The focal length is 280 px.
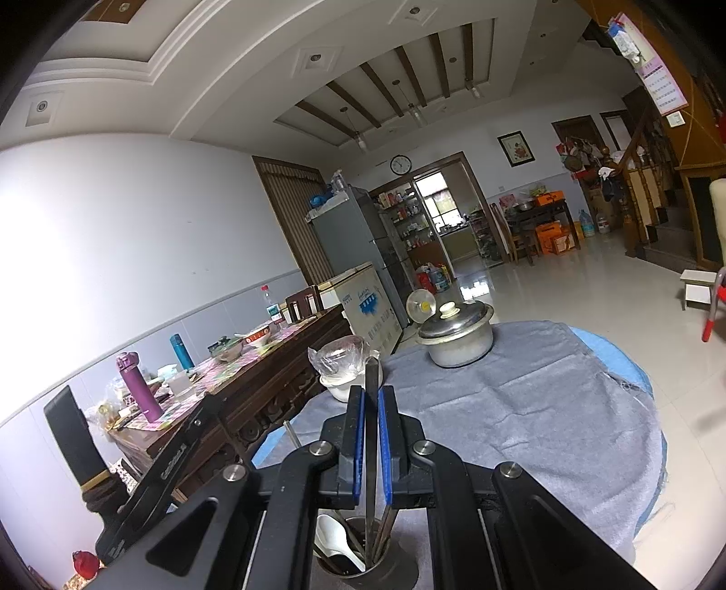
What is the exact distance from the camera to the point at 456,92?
9.475 feet

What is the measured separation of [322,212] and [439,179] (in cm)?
251.1

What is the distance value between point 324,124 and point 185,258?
2.547 metres

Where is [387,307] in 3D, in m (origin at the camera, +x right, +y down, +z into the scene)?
(0.201, -0.129, 2.901)

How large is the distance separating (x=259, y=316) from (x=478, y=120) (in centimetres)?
457.0

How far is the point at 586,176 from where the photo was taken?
3.177 metres

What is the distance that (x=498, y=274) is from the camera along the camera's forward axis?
3.732 metres

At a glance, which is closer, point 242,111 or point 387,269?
point 242,111

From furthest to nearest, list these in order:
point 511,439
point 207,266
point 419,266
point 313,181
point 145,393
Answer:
point 419,266 → point 313,181 → point 207,266 → point 145,393 → point 511,439

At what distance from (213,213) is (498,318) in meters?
2.648

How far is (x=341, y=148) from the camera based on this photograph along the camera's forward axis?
379.7 cm

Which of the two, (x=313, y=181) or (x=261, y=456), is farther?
(x=313, y=181)

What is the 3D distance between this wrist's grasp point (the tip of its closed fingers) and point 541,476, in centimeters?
31.6

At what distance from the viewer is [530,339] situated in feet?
2.018

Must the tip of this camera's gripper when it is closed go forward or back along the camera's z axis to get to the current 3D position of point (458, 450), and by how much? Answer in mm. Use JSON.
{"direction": "forward", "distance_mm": 274}

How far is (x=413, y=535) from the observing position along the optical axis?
282 millimetres

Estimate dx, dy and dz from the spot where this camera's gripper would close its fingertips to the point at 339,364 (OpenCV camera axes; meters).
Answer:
(-0.075, 0.076, 0.579)

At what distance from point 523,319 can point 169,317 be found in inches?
103.58

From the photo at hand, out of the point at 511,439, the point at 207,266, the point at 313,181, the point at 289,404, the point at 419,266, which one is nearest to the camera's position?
the point at 511,439

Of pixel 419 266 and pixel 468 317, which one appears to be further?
pixel 419 266

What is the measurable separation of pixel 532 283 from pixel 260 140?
3.456 metres

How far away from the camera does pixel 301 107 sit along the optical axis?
2.266 meters

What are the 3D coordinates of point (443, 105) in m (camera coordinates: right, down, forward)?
(1.166, -3.310, 3.251)

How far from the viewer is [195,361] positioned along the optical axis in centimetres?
150.2

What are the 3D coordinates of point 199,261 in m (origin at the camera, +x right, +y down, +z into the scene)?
(-1.221, -0.429, 1.725)

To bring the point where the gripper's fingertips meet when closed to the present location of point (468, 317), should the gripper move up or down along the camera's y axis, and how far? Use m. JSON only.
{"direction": "up", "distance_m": 0.042}

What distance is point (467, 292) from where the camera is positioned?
3593 millimetres
